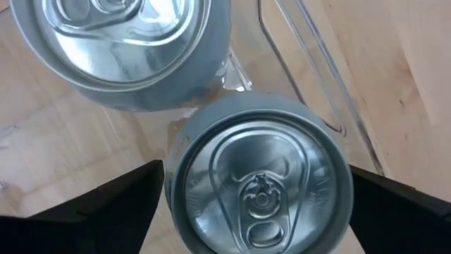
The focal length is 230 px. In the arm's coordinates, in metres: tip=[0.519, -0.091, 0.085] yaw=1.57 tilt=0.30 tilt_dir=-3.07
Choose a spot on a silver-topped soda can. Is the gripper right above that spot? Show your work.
Silver-topped soda can: at (261, 185)
Spot straight below the gripper: (249, 166)
Gap right in the image ~ 0.001 m
Gap up in the image ~ 0.002 m
Image right, in the arm's axes = (cos(yaw), sin(yaw)) = (cos(1.57), sin(1.57)) = (0.001, 1.000)
Image up, in the arm's axes = (-sin(yaw), cos(yaw)) = (-1.000, 0.001)
Move = gap right * image right + gap up * image up = 0.001 * (0.001, 1.000) + 0.002 * (-1.000, 0.001) = (-0.002, 0.001) m
Target = tip + move = (0.519, -0.091) + (-0.002, 0.001) = (0.517, -0.090) m
Length of the move = sqrt((-0.002)**2 + 0.001**2) = 0.002 m
Lined up (within 0.02 m)? 0.002 < 0.02, so yes
